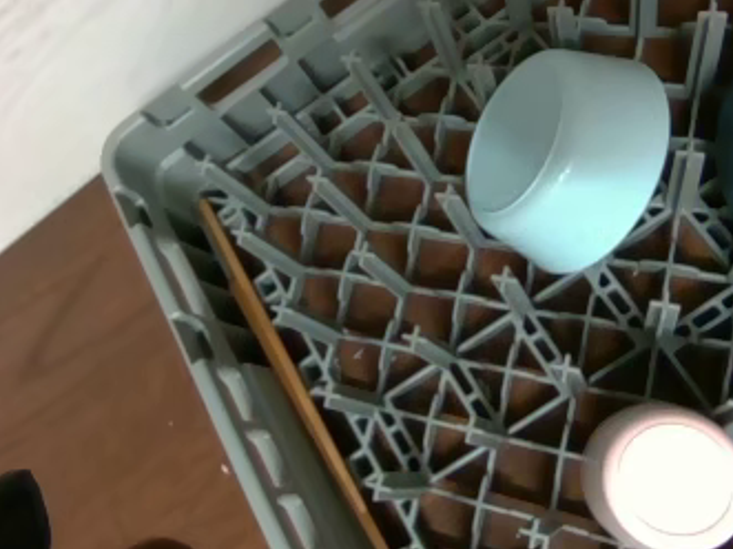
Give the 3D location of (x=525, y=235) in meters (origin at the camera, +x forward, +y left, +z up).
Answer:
(0.354, -0.079, 0.019)

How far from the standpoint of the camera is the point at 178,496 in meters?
0.483

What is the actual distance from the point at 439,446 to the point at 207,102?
10.22 inches

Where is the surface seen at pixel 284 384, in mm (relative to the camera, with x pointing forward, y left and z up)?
(448, 50, -68)

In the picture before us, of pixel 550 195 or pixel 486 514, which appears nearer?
pixel 550 195

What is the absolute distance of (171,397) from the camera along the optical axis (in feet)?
1.655

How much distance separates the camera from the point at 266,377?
442 mm

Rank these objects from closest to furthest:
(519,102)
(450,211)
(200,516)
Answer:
1. (519,102)
2. (450,211)
3. (200,516)

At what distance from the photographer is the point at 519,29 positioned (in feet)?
1.520

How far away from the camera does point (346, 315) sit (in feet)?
1.521

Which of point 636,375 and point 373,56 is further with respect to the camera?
point 373,56

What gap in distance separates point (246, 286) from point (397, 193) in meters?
0.117

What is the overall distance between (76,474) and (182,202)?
0.684ft

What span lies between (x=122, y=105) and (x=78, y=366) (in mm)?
197

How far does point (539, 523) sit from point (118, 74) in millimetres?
404

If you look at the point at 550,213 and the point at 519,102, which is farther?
the point at 519,102

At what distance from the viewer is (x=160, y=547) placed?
47.7 centimetres

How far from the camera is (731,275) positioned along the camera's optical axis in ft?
1.170

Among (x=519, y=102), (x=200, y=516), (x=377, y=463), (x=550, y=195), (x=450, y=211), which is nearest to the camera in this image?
(x=550, y=195)

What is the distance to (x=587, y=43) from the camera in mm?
451

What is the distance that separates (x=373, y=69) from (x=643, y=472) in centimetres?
31.9

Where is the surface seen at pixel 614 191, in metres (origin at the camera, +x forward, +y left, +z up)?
(0.327, -0.114, 0.038)

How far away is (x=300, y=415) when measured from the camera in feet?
1.450
